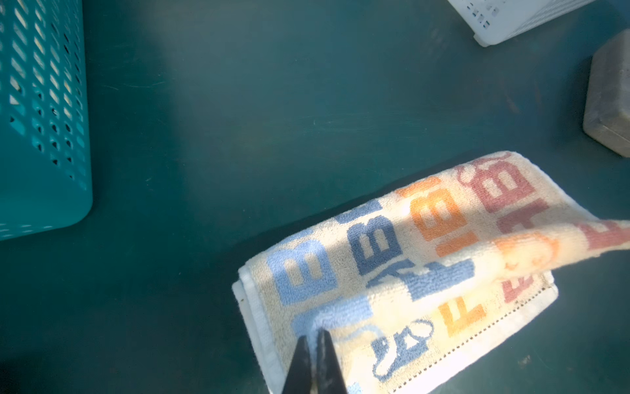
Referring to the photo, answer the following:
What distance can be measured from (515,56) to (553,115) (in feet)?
0.280

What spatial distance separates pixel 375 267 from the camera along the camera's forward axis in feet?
0.504

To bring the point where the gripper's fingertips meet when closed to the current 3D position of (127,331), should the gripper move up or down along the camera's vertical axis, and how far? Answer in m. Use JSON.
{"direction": "down", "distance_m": 0.020}

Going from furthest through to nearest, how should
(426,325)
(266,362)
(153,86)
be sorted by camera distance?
(153,86)
(426,325)
(266,362)

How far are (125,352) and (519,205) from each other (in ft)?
0.986

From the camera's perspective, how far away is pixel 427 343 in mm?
145

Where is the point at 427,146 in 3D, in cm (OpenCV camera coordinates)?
(11.8, -6.5, 22.4)

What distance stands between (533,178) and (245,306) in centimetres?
24.4

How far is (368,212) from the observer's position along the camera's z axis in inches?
6.66

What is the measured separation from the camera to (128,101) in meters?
0.188

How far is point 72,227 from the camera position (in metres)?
0.156

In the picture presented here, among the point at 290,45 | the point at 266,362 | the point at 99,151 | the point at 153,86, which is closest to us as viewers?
the point at 266,362

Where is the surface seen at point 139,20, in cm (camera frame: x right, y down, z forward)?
(-16.4, -17.5, 21.2)

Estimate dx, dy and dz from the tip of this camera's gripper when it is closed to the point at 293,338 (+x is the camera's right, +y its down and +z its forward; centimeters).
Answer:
(-0.9, 1.2, 2.7)

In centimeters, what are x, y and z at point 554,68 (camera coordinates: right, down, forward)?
(32.2, -18.2, 29.2)

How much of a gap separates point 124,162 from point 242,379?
176mm

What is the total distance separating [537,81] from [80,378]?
51.8cm

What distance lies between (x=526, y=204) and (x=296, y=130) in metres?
0.197

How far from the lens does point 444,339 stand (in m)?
0.147

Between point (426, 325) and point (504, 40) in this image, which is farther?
point (504, 40)

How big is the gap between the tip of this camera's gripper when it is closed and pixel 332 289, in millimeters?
49

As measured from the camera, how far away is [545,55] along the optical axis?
0.296 m

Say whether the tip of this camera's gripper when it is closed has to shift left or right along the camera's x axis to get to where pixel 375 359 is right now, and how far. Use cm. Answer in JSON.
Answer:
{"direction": "right", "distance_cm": 4.0}

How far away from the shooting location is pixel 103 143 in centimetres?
17.5

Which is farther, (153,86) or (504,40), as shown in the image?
(504,40)

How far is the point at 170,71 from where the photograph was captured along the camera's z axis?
202mm

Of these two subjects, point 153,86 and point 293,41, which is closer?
point 153,86
